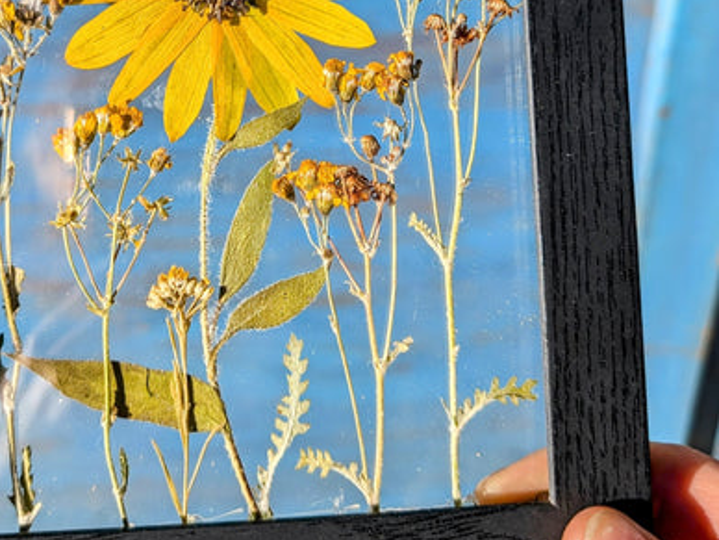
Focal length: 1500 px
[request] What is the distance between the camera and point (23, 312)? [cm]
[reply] 28.9 centimetres
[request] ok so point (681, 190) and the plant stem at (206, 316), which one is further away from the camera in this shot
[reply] point (681, 190)
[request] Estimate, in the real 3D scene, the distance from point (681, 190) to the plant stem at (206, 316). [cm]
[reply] 17.7 centimetres
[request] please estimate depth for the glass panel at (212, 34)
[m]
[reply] 0.291 metres
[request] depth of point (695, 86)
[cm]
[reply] 40.2 centimetres
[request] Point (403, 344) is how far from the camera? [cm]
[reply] 29.5 centimetres
